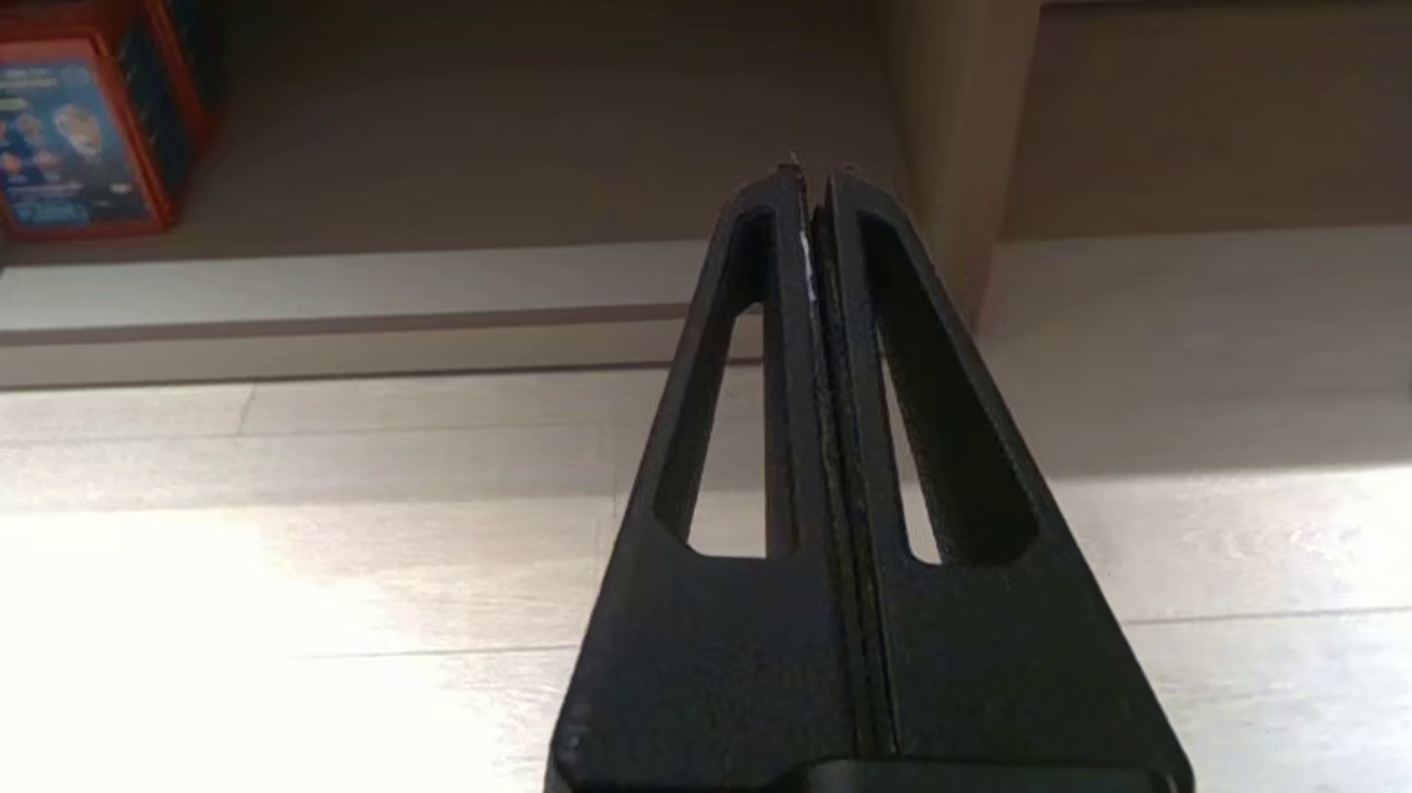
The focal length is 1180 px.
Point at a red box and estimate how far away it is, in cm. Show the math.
Position in the image: (47, 69)
Endpoints: (24, 4), (106, 234)
Size in pixels = √((106 - 24)² + (234 - 4)²) = 244 px
True size ≈ 19.5 cm
Depth = focal length × true size / size in pixels = 1180 × 19.5 / 244 = 94.3 cm
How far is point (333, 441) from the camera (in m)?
0.934
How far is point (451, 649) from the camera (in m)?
0.804
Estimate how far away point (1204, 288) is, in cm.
104.2
